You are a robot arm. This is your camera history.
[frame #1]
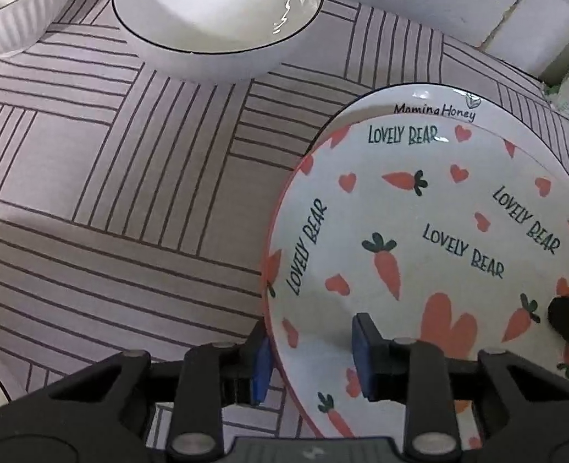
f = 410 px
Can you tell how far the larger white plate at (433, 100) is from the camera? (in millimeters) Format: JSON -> {"estimate_mm": 216}
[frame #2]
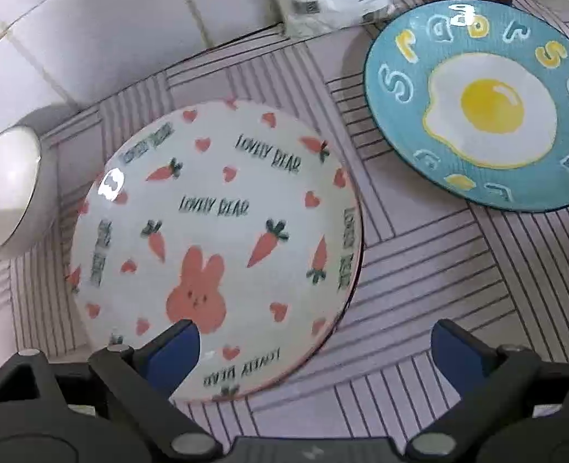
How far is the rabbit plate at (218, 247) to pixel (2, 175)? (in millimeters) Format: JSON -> {"estimate_mm": 234}
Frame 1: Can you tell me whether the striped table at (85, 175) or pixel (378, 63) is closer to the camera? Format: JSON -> {"estimate": "striped table at (85, 175)"}
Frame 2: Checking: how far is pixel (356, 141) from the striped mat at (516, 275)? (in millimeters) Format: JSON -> {"estimate_mm": 145}
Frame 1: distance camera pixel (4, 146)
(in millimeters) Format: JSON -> {"estimate_mm": 202}
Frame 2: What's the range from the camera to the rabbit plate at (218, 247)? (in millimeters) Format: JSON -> {"estimate_mm": 265}
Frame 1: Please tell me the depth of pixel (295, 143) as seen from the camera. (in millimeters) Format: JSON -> {"estimate_mm": 232}
